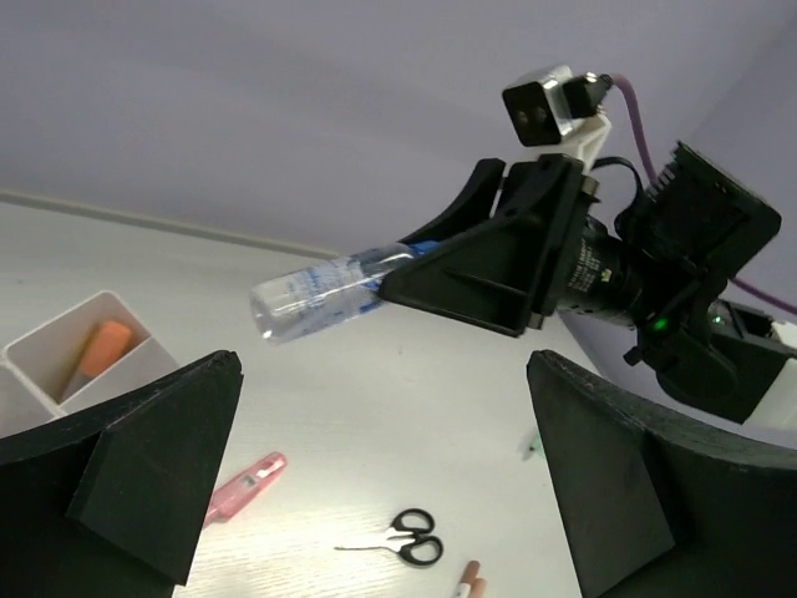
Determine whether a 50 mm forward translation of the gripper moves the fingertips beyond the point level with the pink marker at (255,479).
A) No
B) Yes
A)

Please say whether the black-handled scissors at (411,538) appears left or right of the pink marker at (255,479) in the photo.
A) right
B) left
A)

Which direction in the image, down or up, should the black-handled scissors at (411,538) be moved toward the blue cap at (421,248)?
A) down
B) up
B)

